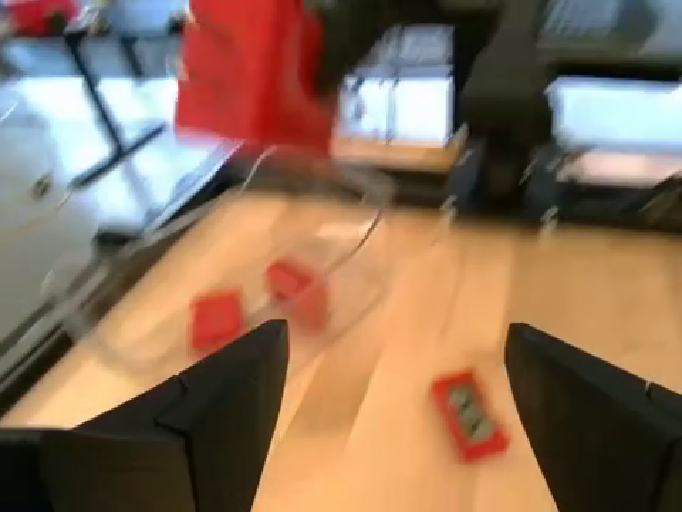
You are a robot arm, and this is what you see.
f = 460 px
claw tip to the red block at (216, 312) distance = 12.9 in
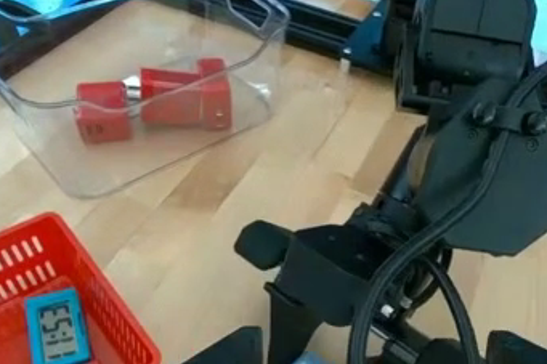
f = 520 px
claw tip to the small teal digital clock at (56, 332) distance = 12.4 in
